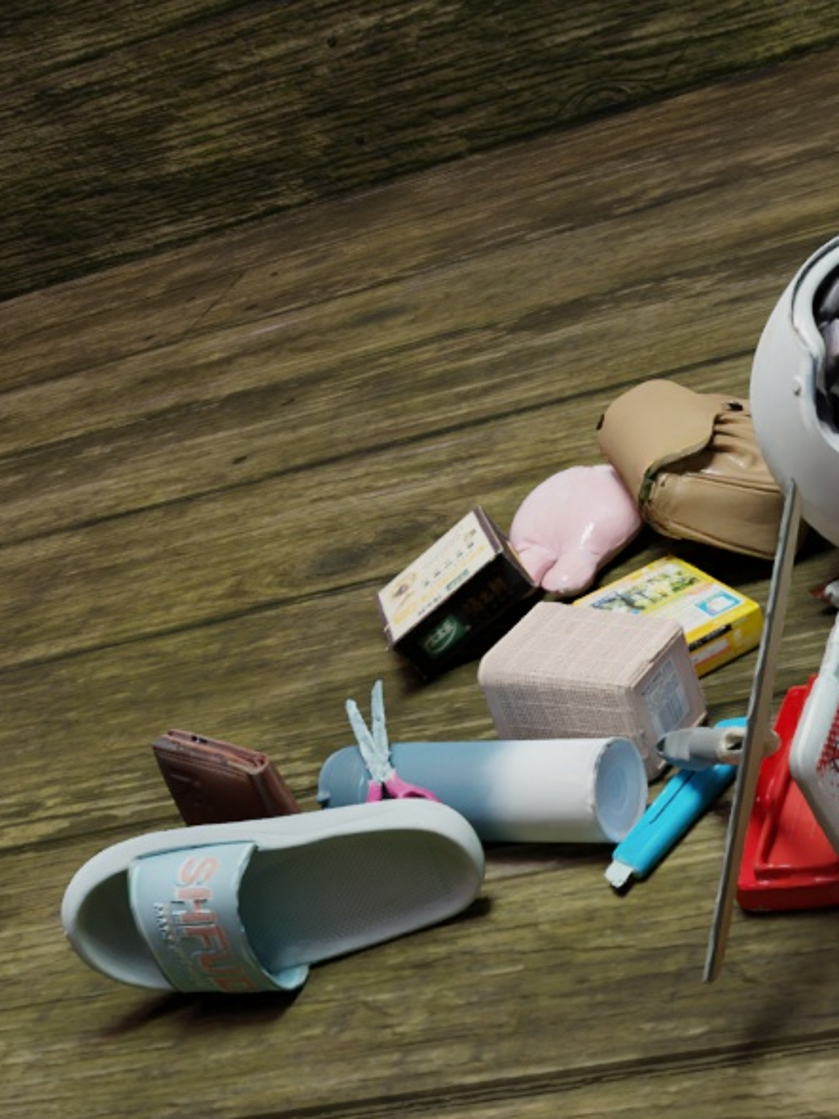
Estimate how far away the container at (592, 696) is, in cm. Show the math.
Edges: (482, 694), (704, 695)
Real size across the view ≈ 14.2 cm
Apparent size = √((704 - 482)² + (695 - 694)²) = 222 px
Focal length ≈ 1740 px
Distance = focal length · real size / apparent size = 1740 · 14.2 / 222 = 111.3 cm
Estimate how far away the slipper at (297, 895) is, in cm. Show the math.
Edges: (65, 933), (484, 874)
Real size across the view ≈ 24.4 cm
Apparent size = √((484 - 65)² + (933 - 874)²) = 423 px
Distance = focal length · real size / apparent size = 1740 · 24.4 / 423 = 100.4 cm
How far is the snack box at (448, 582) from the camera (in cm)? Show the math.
Edges: (393, 650), (512, 551)
Real size across the view ≈ 11.8 cm
Apparent size = √((512 - 393)² + (650 - 551)²) = 155 px
Distance = focal length · real size / apparent size = 1740 · 11.8 / 155 = 132.5 cm
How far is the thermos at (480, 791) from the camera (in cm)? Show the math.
Edges: (317, 791), (647, 791)
Real size across the view ≈ 20.5 cm
Apparent size = 647 - 317 = 330 px
Distance = focal length · real size / apparent size = 1740 · 20.5 / 330 = 108.1 cm
